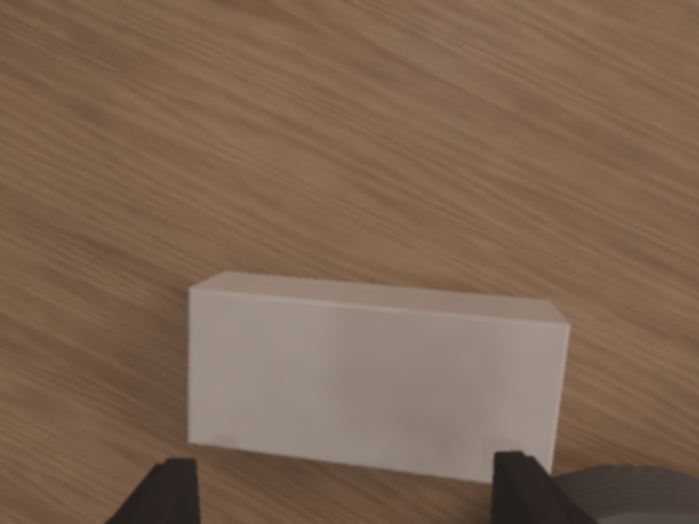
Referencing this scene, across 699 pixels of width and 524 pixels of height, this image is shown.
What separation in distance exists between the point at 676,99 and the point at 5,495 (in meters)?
0.26

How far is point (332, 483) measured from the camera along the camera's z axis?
175mm

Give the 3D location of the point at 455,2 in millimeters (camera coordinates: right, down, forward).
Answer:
(29, -71, 145)

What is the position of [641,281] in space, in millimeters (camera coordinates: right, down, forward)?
(82, 6, 149)

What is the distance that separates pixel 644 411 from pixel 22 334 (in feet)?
0.66

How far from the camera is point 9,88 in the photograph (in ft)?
0.56

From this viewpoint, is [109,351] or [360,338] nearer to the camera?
[360,338]

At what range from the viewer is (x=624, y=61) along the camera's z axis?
14.1 centimetres

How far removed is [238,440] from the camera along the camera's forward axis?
14.7 cm

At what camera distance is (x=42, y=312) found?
182 mm

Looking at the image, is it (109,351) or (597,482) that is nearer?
(597,482)

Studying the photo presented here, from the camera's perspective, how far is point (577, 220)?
0.490ft

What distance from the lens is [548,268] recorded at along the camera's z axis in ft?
0.50

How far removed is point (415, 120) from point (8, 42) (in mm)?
130

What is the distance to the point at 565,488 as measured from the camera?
0.15 metres

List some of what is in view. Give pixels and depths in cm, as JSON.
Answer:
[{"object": "block", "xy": [373, 373], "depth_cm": 13.7}]

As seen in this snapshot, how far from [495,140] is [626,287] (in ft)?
0.18

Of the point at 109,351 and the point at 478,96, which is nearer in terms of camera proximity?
the point at 478,96
